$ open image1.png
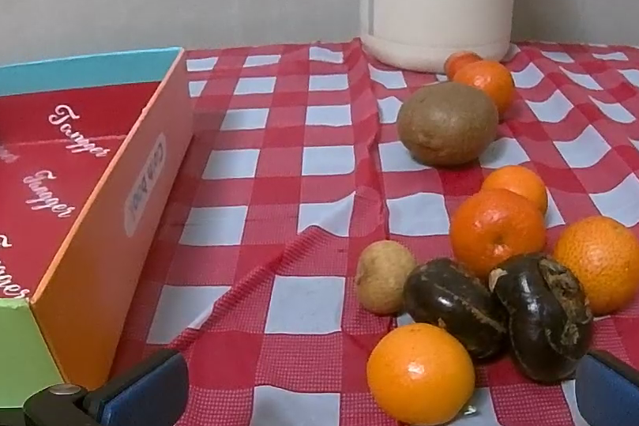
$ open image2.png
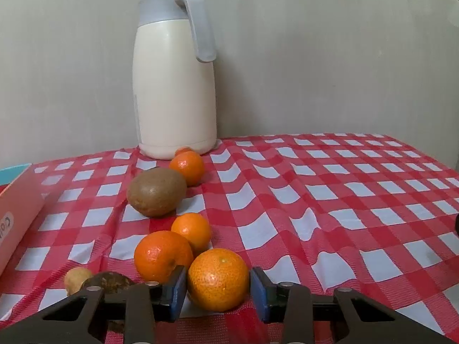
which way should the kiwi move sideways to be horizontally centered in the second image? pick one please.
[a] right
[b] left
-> a
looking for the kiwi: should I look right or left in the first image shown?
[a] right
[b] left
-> a
